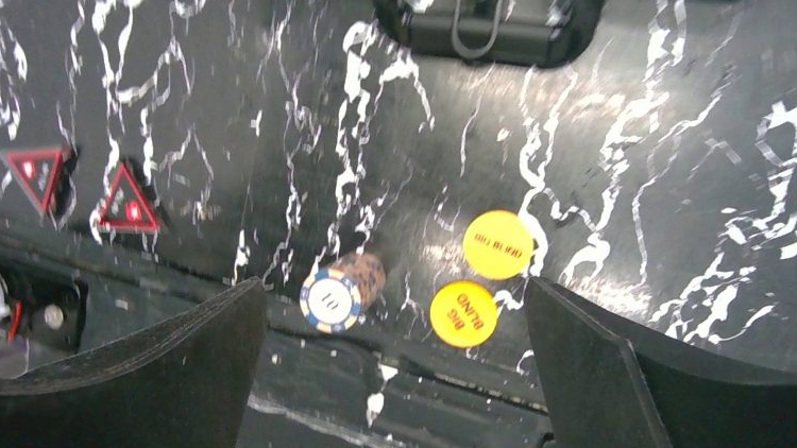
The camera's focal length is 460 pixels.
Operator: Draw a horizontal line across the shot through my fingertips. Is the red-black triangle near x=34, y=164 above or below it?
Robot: Above
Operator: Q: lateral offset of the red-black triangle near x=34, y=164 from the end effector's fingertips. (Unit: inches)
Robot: Left: 12.3 inches
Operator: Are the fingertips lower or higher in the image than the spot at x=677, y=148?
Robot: Lower
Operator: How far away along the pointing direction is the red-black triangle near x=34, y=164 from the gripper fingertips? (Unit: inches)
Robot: 8.5 inches
